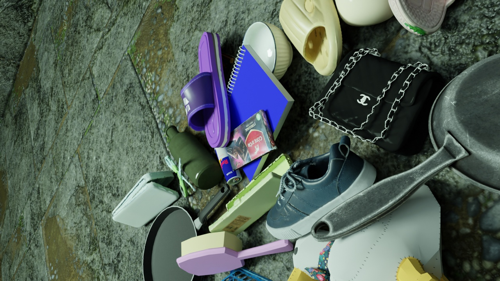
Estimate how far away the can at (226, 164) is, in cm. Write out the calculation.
Edges: (221, 147), (235, 184)
Actual size ≈ 8.4 cm
Size in pixels = √((235 - 221)² + (184 - 147)²) = 40 px
Focal length ≈ 360 px
Depth = focal length · actual size / size in pixels = 360 · 8.4 / 40 = 75.6 cm
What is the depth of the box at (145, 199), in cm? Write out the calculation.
Edges: (113, 220), (172, 172)
Actual size ≈ 20.0 cm
Size in pixels = √((172 - 113)² + (220 - 172)²) = 76 px
Depth = focal length · actual size / size in pixels = 360 · 20.0 / 76 = 94.7 cm
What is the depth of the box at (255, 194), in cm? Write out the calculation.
Edges: (211, 232), (290, 159)
Actual size ≈ 20.3 cm
Size in pixels = √((290 - 211)² + (232 - 159)²) = 108 px
Depth = focal length · actual size / size in pixels = 360 · 20.3 / 108 = 67.7 cm
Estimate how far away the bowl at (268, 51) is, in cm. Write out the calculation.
Edges: (250, 25), (290, 65)
Actual size ≈ 10.6 cm
Size in pixels = √((290 - 250)² + (65 - 25)²) = 57 px
Depth = focal length · actual size / size in pixels = 360 · 10.6 / 57 = 66.9 cm
